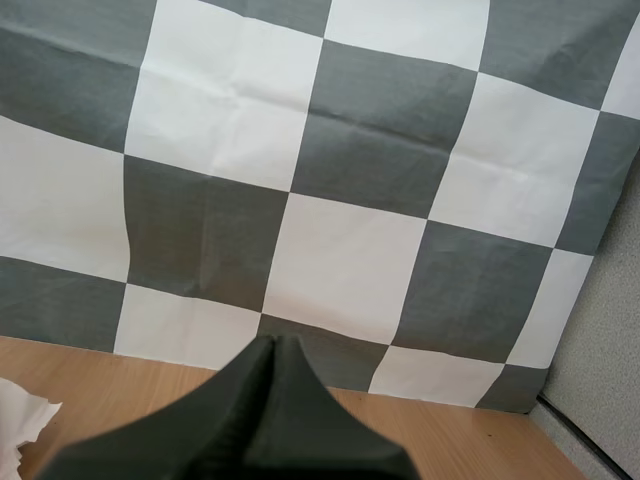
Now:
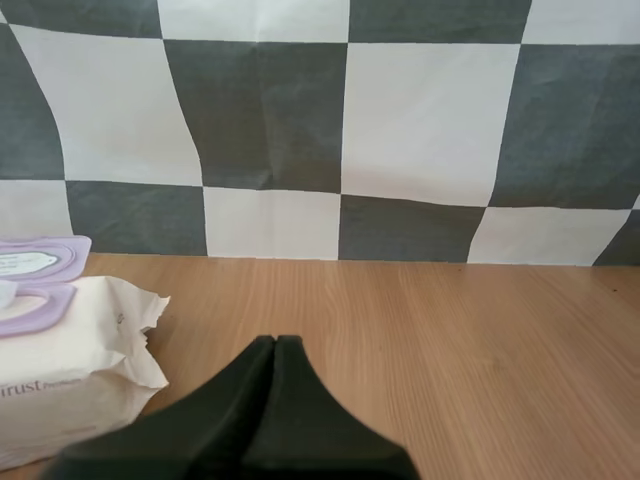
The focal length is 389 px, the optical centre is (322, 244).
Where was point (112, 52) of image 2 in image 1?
[70, 152]
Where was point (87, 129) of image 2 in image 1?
[18, 209]
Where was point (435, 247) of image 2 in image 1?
[340, 374]
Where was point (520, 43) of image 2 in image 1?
[426, 219]
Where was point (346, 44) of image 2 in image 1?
[288, 193]
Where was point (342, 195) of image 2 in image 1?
[262, 314]
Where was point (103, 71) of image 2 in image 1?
[55, 164]
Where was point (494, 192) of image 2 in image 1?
[397, 333]
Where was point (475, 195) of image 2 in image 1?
[380, 333]
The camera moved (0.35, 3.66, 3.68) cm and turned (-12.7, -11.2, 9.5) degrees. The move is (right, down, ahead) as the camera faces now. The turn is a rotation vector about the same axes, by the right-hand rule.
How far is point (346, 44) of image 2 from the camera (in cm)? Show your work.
In image 1: (288, 193)
Lens distortion: small
Without the rotation = (288, 193) rotated by (12.7, 11.2, -9.5) degrees = (349, 102)
Parallax in y = 102 - 44 = 58 px
Pixels from centre = 102 - 244 = -142 px
Depth = (focal length · move down - pixels from centre · move ahead) / parallax = (389 · 3.66 - (-142) · 3.68) / 58 = (1423.74 - (-522.56)) / 58 = 1946.3 / 58 = 33.6 cm
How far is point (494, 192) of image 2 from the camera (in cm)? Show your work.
In image 1: (397, 333)
Lens distortion: small
Without the rotation = (397, 333) rotated by (12.7, 11.2, -9.5) degrees = (485, 228)
Parallax in y = 228 - 192 = 36 px
Pixels from centre = 228 - 244 = -16 px
Depth = (focal length · move down - pixels from centre · move ahead) / parallax = (389 · 3.66 - (-16) · 3.68) / 36 = (1423.74 - (-58.88)) / 36 = 1482.62 / 36 = 41.2 cm
